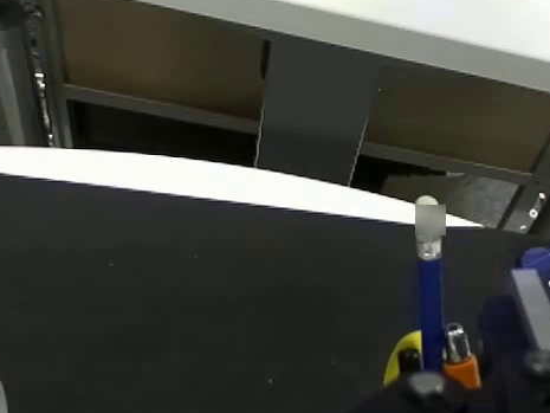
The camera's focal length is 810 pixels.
How far does the surface at <51, 395> lie from the point of view of this shot, in mm? Just the number.
351

Is it the surface at <445, 25> or the surface at <353, 354> that's farther from the camera?
surface at <445, 25>

Is the gap between the camera and the surface at <23, 77> smaller than 400 mm? Answer yes or no.
no

Work out how far the surface at <169, 290> is from the camera's viewpoint. (in mm) Just the number.
386

Let me know the depth of the surface at <415, 179>. (in mm) Just the number.
947

Find the distance between the surface at <297, 242> and the camera. (in mm) Just the number.
410

